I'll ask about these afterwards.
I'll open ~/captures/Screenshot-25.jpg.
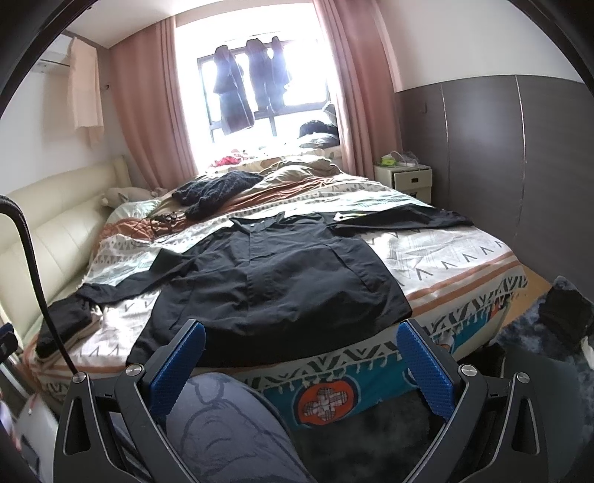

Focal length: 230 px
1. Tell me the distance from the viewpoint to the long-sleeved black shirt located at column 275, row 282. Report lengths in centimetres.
50 centimeters
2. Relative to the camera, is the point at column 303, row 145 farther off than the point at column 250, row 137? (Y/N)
N
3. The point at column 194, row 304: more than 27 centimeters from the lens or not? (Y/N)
Y
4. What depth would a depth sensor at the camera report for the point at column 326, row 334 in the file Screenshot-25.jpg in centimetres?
37 centimeters
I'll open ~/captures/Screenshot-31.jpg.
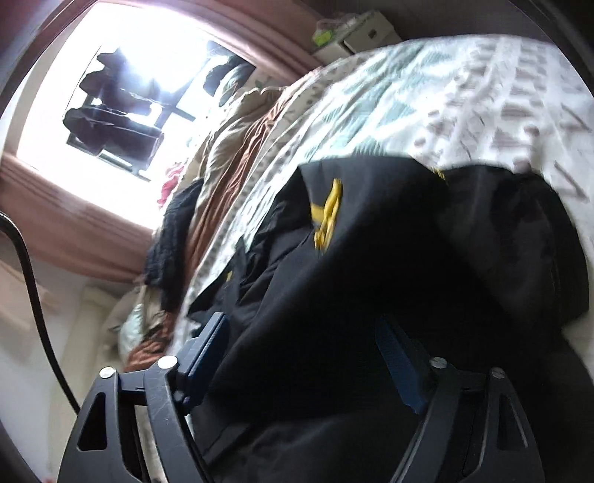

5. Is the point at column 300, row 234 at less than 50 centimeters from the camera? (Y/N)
Y
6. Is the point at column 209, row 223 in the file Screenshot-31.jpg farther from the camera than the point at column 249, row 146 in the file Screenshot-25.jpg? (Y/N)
N
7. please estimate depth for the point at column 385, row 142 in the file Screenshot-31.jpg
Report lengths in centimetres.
25 centimeters
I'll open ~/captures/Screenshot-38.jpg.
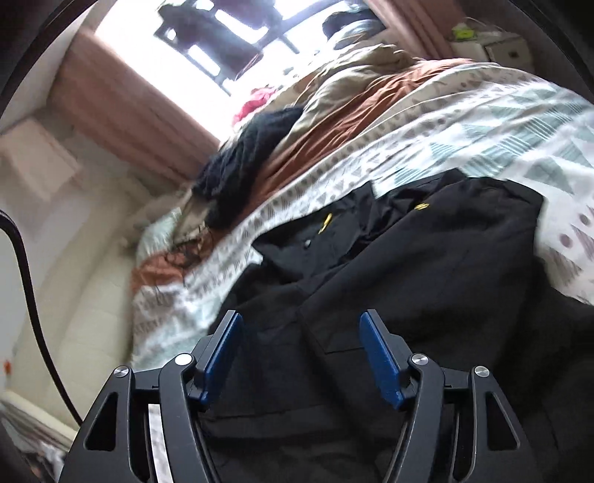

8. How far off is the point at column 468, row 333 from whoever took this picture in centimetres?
13 centimeters
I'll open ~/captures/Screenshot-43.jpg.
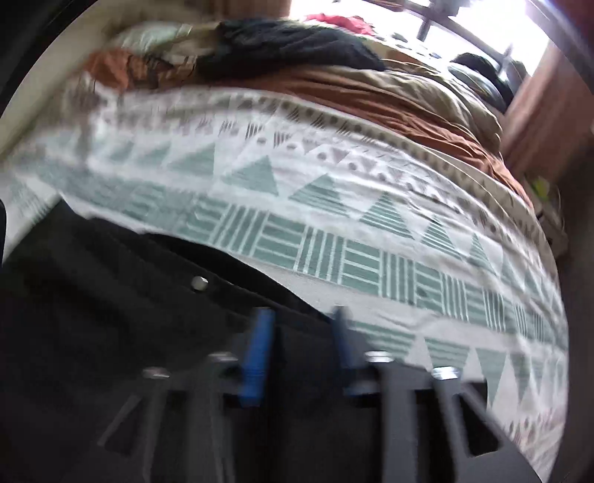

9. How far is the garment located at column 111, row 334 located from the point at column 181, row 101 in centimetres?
44 centimeters
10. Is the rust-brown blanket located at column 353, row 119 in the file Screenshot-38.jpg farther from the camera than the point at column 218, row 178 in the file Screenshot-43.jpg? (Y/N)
Y
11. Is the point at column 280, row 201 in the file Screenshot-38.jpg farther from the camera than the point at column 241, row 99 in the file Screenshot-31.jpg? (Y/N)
N
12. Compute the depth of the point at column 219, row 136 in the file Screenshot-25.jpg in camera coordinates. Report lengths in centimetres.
251 centimeters
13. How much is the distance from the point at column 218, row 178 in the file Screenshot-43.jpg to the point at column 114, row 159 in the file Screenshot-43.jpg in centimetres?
20 centimeters
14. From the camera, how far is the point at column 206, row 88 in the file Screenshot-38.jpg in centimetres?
168 centimeters
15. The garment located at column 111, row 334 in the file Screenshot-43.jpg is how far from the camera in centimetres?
12 centimeters
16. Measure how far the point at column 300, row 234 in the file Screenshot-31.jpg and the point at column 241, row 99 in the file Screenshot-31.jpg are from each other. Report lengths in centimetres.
85 centimeters
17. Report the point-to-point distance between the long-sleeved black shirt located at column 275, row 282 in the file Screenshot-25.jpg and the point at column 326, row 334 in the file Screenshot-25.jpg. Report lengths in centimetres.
18 centimeters
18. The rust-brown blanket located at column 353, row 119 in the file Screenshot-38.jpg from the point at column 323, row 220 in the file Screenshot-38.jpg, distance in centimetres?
37 centimeters
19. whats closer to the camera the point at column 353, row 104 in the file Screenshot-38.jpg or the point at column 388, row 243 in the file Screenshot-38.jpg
the point at column 388, row 243 in the file Screenshot-38.jpg
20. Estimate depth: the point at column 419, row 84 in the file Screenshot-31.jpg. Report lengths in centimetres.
23 centimeters
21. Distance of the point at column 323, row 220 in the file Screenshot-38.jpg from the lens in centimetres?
41 centimeters
